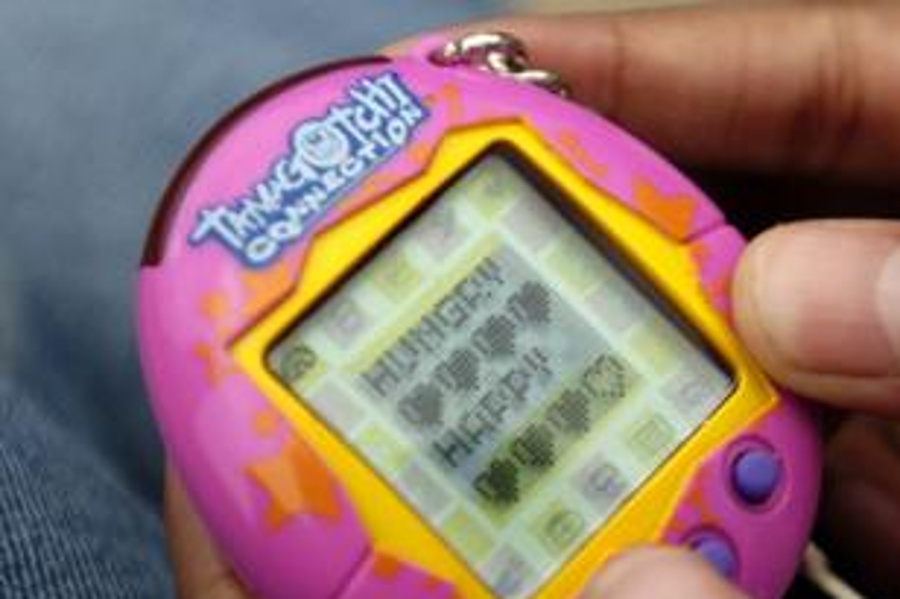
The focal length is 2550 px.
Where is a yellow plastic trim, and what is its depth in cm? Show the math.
Position in the image: (384, 498)
Edges: (360, 211), (653, 539)
Size in the image = √((653 - 360)² + (539 - 211)²) = 440 px
Actual size ≈ 3.0 cm
Distance from the camera = focal length × actual size / size in the image = 2550 × 3.0 / 440 = 17.4 cm
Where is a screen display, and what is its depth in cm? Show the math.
Position in the image: (504, 375)
Edges: (363, 264), (638, 486)
Size in the image = √((638 - 363)² + (486 - 264)²) = 353 px
Actual size ≈ 2.4 cm
Distance from the camera = focal length × actual size / size in the image = 2550 × 2.4 / 353 = 17.3 cm
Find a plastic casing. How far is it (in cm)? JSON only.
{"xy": [337, 501], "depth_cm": 17.1}
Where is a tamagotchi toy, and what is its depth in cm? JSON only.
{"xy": [460, 375], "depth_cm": 17.6}
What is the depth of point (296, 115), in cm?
17.7
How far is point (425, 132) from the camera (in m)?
0.178
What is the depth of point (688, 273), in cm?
17.9
